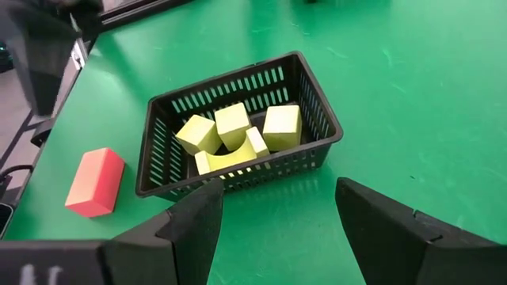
Question: From the viewpoint of someone standing in front of the camera but facing away from the lens, on which side, right or left, does the pale yellow cube located at (198, 137) sit relative to the pink-red bar block located at (90, 201)?
Answer: Right

Question: If this photo were mirrored top-to-bottom, would the pink-red bar block located at (90, 201) appear on the right or left of the pale yellow bar block located at (231, 117)?
Answer: Left

Question: Which sideways direction, left or right, would bring the gripper nearer to the pale yellow cube located at (198, 137) as the camera sees it?
Answer: Left

